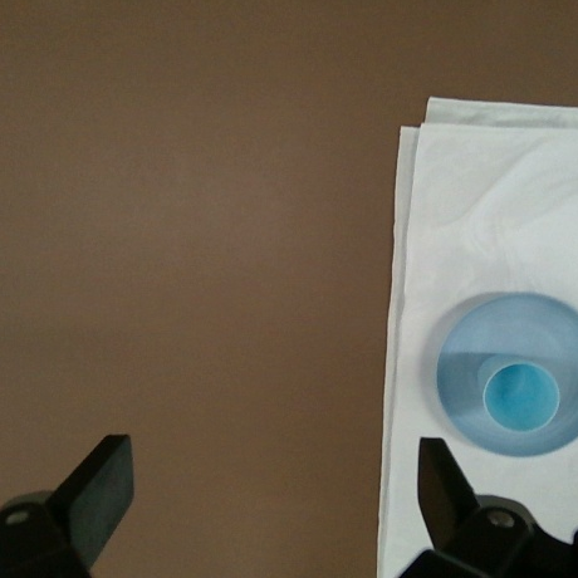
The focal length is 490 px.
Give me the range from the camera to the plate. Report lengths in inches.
Depth: 23.3 inches.

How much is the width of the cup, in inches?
Looks like 3.3 inches.

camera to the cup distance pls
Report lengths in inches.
Roughly 22.2 inches from the viewpoint.

